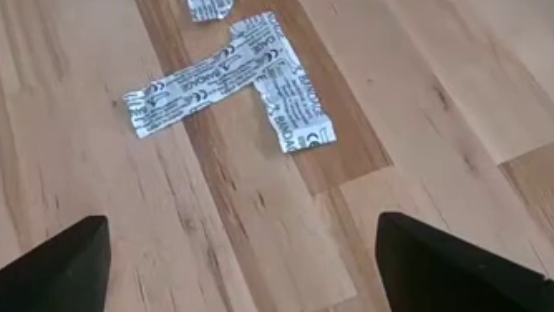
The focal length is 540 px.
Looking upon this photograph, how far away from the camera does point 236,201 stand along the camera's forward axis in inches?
10.31

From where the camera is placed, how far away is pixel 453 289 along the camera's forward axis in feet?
0.278

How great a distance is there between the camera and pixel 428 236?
97 millimetres

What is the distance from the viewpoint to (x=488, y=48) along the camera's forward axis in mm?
301

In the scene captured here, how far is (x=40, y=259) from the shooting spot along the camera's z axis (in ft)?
0.258

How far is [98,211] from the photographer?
0.257 metres

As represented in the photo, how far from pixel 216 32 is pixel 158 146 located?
0.077 m

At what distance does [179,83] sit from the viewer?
0.288m

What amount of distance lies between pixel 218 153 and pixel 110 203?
0.059 metres

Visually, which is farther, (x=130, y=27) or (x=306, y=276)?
(x=130, y=27)

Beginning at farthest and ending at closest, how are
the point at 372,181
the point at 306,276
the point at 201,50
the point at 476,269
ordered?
the point at 201,50
the point at 372,181
the point at 306,276
the point at 476,269

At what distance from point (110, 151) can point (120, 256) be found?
0.183 feet

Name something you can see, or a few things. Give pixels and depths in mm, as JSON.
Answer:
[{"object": "crossed sachets", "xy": [223, 78], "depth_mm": 289}]

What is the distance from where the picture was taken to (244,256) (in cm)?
25.1

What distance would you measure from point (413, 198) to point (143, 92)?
0.148 m

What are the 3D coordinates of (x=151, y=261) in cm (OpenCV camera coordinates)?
(-5.9, 4.9, 24.8)

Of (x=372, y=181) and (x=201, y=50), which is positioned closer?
(x=372, y=181)

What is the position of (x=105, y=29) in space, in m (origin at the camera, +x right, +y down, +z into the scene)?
(-0.101, -0.074, 0.303)
